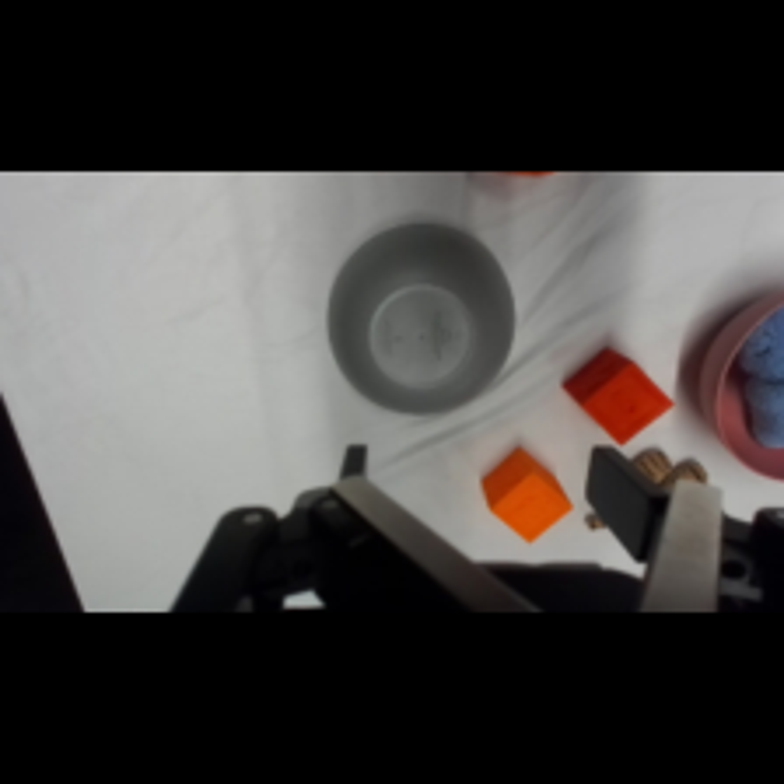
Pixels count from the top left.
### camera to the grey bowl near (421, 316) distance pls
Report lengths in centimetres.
It's roughly 33.8 centimetres from the lens.

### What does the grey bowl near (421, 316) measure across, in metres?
Something like 0.155 metres.

